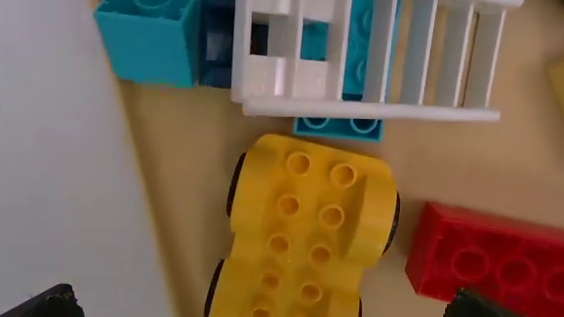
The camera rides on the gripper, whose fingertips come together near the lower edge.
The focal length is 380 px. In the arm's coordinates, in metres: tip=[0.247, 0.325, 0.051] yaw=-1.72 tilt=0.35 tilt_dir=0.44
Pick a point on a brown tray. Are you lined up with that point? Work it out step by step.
Brown tray: at (184, 140)
Going straight down, the gripper lands at: (289, 236)
Offset right in the image ≈ -0.050 m
Offset up in the image ≈ 0.034 m
Image right, in the arm's axes = (cos(yaw), sin(yaw)) = (cos(-1.72), sin(-1.72)) = (-0.149, -0.989)
Image up, in the arm's axes = (-sin(yaw), cos(yaw)) = (0.989, -0.149)
Move = offset right × image right + offset up × image up = -0.050 × (-0.149, -0.989) + 0.034 × (0.989, -0.149) = (0.041, 0.044) m
New position = tip + move = (0.247, 0.325) + (0.041, 0.044) = (0.288, 0.369) m
Distance to move = √(0.041² + 0.044²) = 0.060 m
Lined up (within 0.02 m)? 0.060 ≥ 0.02, so no
